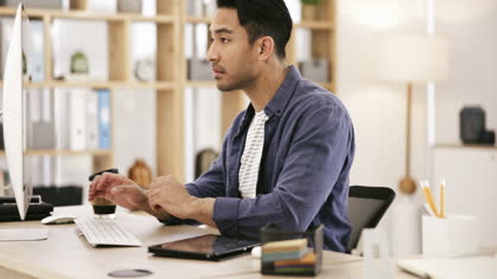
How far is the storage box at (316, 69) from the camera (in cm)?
885.0
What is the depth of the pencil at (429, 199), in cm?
313.5
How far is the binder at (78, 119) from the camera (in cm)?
761.3
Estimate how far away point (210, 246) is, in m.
3.028
